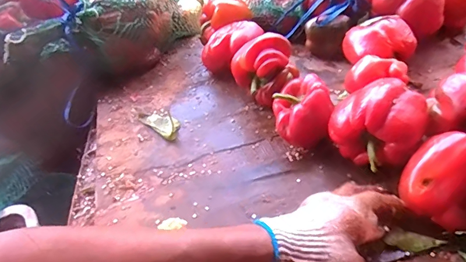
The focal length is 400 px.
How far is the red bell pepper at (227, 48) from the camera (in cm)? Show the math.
Edge pixels: (254, 21), (207, 69)
Physical size ≈ 10.8 cm
Size in pixels = √((254 - 207)² + (69 - 21)²) = 67 px
Distance from the camera = focal length × physical size / size in pixels = 400 × 10.8 / 67 = 64.5 cm
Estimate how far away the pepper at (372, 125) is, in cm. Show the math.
Edge pixels: (328, 124), (428, 123)
Physical size ≈ 11.8 cm
Size in pixels = √((428 - 328)² + (124 - 123)²) = 100 px
Distance from the camera = focal length × physical size / size in pixels = 400 × 11.8 / 100 = 47.2 cm
